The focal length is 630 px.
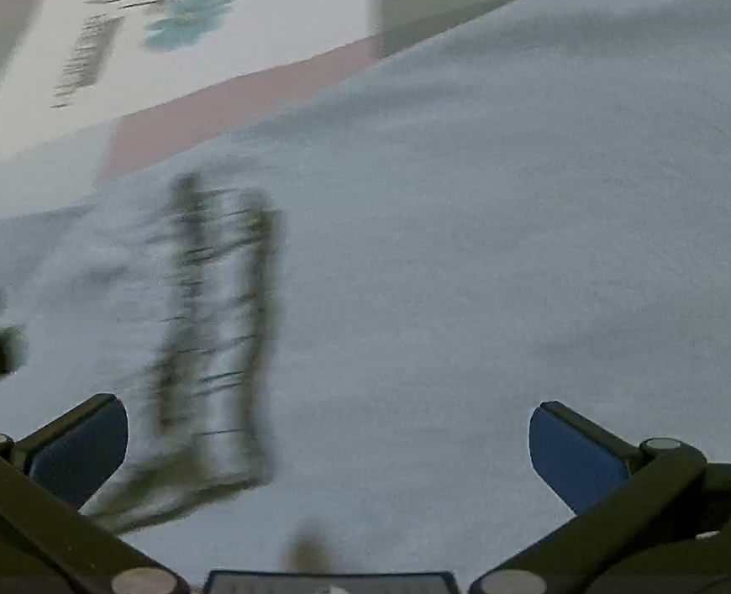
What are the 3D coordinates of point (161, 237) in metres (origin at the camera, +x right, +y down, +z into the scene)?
(-0.097, -0.028, 0.288)

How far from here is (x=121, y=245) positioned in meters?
0.296

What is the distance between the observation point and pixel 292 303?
247mm

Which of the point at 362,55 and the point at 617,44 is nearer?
the point at 617,44

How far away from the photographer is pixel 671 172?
0.211 meters

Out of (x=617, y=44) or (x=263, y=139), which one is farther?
(x=263, y=139)

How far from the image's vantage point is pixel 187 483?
22.6 centimetres

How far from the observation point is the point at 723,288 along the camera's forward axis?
0.615 ft

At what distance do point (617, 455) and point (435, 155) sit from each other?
171mm

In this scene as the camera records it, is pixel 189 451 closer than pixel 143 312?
Yes

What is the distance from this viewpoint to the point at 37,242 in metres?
0.326

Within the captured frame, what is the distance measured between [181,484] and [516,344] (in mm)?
134

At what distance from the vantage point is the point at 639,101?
22.8 cm

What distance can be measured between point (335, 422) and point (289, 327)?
0.147 feet

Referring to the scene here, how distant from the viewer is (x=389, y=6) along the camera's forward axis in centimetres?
31.2

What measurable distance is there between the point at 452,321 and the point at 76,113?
0.313 metres

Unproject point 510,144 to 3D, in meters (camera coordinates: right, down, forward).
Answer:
(0.058, -0.060, 0.240)
